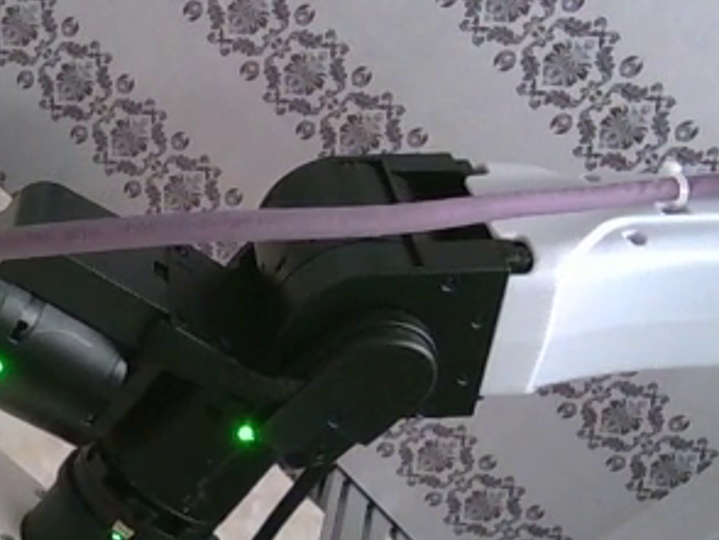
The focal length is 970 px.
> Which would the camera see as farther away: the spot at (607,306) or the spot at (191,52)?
spot at (191,52)
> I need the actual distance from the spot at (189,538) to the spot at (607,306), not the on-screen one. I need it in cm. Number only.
15.1
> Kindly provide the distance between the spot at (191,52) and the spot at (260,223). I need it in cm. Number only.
48.2
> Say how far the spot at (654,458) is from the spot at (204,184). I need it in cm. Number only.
40.7
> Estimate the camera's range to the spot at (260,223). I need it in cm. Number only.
26.8
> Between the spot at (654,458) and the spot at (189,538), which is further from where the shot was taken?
spot at (654,458)
